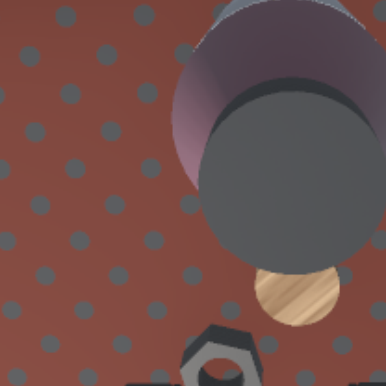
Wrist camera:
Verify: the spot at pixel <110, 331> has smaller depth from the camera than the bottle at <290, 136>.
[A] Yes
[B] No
[B]
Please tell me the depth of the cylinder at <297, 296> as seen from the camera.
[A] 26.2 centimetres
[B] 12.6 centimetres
[A]
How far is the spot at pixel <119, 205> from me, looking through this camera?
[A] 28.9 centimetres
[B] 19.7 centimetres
[A]
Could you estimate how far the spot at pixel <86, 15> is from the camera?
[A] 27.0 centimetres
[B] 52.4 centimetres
[A]
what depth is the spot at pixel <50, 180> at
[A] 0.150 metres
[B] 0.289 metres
[B]
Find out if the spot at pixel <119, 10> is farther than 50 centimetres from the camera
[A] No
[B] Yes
[A]
